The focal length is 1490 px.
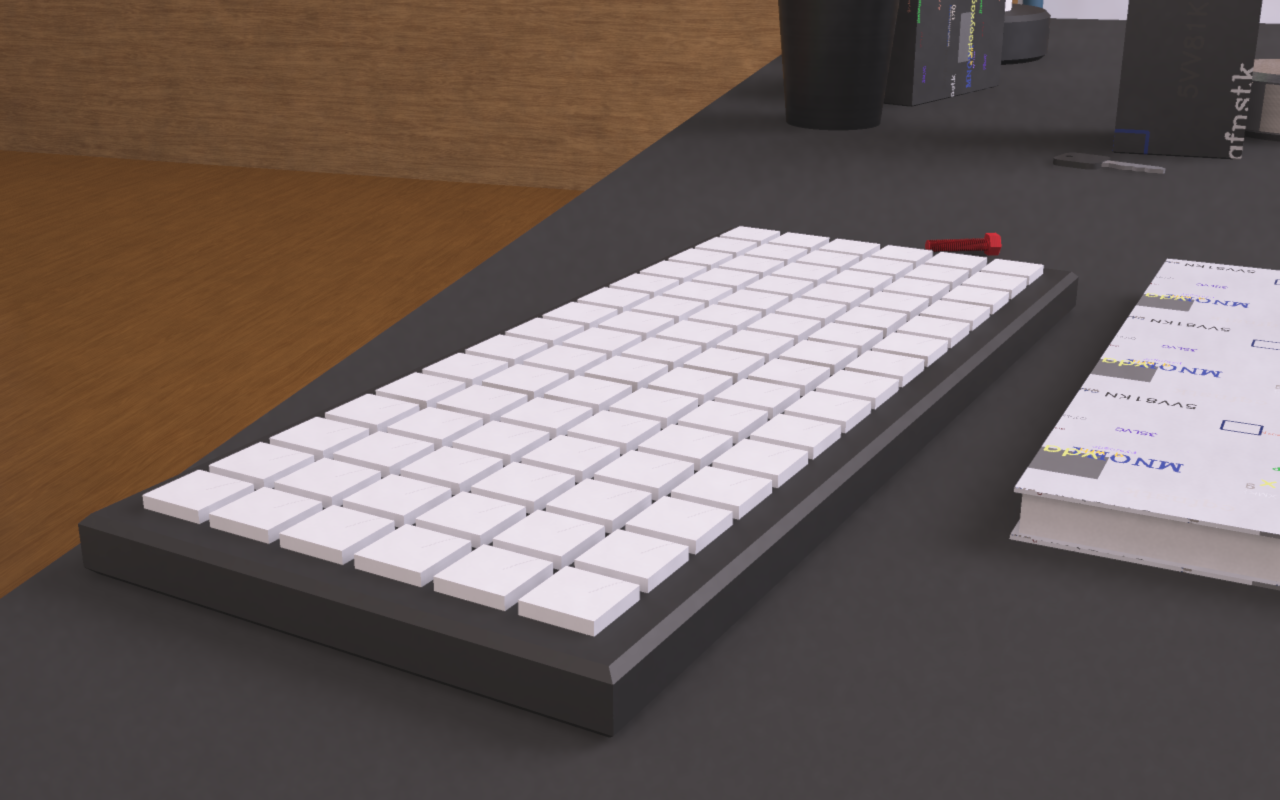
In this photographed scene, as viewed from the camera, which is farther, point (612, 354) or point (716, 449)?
point (612, 354)

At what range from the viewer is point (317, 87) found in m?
4.354

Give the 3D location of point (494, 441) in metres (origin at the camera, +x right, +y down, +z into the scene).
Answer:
(-0.033, 0.009, 0.342)

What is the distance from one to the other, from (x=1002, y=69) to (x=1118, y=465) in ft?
2.613

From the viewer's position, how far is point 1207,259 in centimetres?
56.5

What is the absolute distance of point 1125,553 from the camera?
0.323 metres

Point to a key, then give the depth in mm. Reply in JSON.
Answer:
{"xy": [1100, 163], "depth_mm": 732}

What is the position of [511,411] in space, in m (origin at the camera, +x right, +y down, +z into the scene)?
(-0.031, 0.003, 0.361)

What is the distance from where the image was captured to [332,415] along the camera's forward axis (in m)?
0.359

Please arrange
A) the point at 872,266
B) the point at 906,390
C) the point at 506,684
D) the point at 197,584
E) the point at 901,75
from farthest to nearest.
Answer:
the point at 901,75
the point at 872,266
the point at 906,390
the point at 197,584
the point at 506,684

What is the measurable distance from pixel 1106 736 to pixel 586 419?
14.9cm

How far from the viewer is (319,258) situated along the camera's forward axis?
3480 millimetres

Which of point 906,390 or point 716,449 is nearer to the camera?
point 716,449

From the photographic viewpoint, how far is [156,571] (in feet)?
0.994

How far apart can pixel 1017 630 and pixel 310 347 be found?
2649mm

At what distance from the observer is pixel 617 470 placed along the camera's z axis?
326 mm

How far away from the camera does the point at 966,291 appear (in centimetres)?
46.1

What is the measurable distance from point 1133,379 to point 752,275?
13.0 cm
